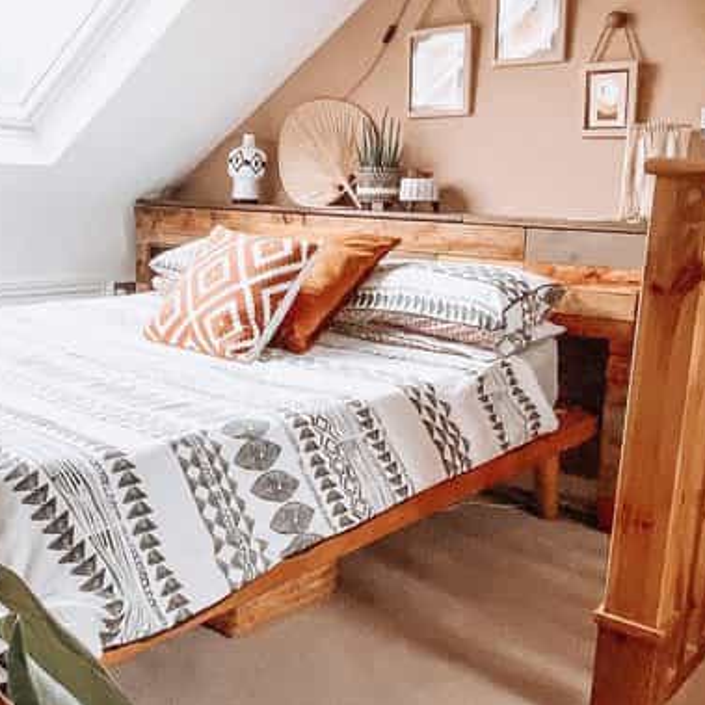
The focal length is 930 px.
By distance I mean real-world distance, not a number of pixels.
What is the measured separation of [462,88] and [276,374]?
5.56 ft

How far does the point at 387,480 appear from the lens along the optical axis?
2.14 m

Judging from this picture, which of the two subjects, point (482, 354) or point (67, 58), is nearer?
point (482, 354)

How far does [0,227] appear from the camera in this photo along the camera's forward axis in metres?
3.71

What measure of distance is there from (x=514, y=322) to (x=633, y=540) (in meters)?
0.87

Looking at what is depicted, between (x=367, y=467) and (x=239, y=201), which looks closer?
(x=367, y=467)

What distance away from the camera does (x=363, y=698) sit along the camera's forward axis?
79.1 inches

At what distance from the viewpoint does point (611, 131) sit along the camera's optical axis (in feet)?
10.8

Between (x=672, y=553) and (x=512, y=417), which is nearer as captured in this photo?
(x=672, y=553)

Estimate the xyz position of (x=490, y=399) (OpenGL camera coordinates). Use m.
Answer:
(0.33, -0.11, -2.52)

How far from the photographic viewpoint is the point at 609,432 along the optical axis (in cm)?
308

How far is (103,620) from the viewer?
1485 mm

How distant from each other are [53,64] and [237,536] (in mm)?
2413

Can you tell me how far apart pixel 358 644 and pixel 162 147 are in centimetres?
249

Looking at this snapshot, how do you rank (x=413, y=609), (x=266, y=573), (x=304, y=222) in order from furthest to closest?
(x=304, y=222)
(x=413, y=609)
(x=266, y=573)

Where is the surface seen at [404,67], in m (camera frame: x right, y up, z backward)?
(0.19, 1.11, -3.69)

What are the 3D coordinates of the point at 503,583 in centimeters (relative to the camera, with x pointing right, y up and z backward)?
(38, -61, -267)

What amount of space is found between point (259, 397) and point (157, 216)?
2.26 m

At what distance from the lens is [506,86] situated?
11.4ft

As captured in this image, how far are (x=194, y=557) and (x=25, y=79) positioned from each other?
8.28 feet

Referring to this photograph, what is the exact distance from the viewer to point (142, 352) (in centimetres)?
247

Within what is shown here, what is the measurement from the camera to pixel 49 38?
338 cm

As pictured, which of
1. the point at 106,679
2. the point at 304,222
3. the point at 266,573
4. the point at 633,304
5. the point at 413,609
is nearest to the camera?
the point at 106,679
